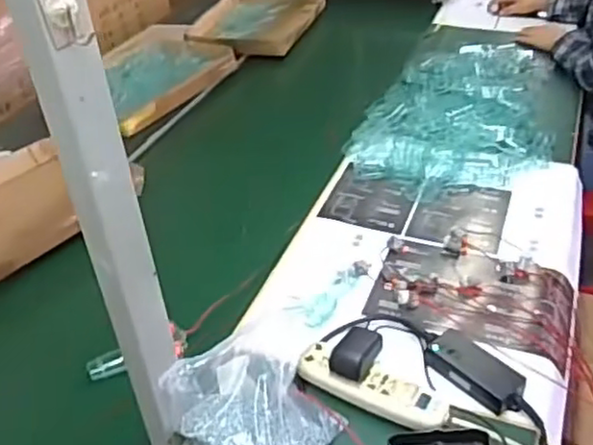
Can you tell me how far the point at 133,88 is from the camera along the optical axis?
4.922 feet

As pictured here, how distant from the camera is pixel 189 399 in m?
0.709

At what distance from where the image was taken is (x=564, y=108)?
136.1 cm

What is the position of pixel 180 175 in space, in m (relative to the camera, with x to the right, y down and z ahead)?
(-0.268, -0.109, 1.548)

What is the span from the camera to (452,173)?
1173 mm

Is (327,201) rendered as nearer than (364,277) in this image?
No

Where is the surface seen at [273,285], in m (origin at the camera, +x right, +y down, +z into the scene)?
(-0.034, 0.093, 0.976)

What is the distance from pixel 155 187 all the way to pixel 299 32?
59.4cm

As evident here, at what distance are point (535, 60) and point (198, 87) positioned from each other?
0.805m

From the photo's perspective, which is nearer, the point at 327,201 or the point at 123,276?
the point at 123,276

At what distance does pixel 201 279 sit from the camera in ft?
5.095

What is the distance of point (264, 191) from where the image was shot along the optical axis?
1.695 meters

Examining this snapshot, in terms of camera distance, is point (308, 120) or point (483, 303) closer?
point (483, 303)

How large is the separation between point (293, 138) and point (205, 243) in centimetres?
38.5

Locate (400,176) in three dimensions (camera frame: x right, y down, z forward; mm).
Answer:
(184, -82, 1171)

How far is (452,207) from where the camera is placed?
111.5 centimetres

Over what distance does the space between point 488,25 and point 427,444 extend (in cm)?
138.1

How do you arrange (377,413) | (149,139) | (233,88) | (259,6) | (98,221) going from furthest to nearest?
(259,6)
(233,88)
(149,139)
(377,413)
(98,221)

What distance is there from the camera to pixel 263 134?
170.1cm

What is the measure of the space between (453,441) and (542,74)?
105.7cm

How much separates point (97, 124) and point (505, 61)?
117.1 centimetres

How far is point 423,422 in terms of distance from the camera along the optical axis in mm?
741

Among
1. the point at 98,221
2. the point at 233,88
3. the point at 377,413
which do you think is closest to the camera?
the point at 98,221
